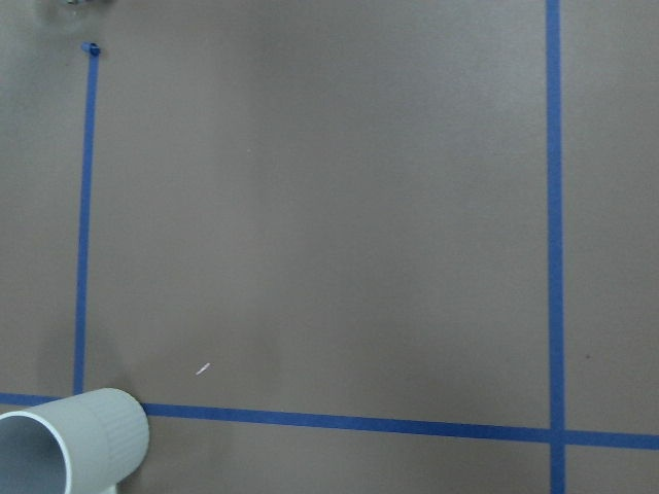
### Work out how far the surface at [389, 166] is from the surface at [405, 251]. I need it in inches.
Approx. 2.7 in

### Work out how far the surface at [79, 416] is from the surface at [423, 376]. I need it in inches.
Approx. 10.0 in

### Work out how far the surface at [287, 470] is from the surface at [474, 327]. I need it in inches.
Approx. 7.3 in

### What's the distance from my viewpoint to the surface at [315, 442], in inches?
Approx. 14.7 in

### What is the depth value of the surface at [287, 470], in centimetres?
Approx. 37.6 cm

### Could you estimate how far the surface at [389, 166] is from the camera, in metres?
Approx. 0.379 m

